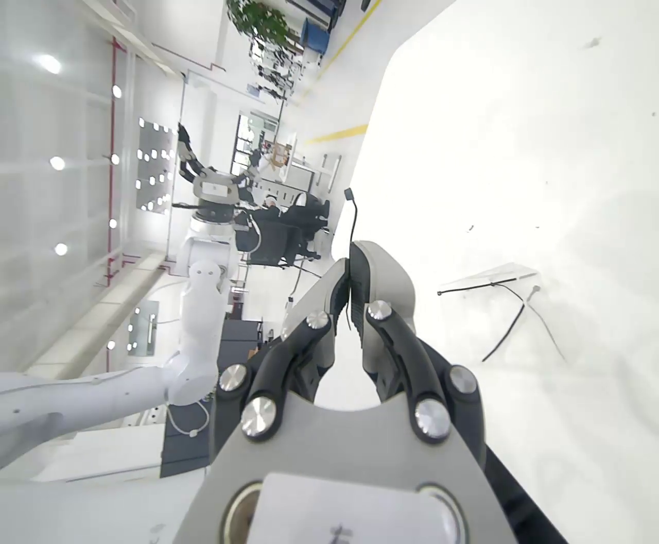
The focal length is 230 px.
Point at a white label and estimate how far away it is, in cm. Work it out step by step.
Pixel: (296, 509)
Edges: (256, 508), (445, 508)
Apparent size = 445 − 256 = 189 px
True size ≈ 3.6 cm
Distance = focal length × true size ÷ apparent size = 230 × 3.6 ÷ 189 = 4.4 cm
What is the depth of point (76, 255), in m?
4.663
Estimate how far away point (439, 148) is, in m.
0.391
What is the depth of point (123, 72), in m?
5.206
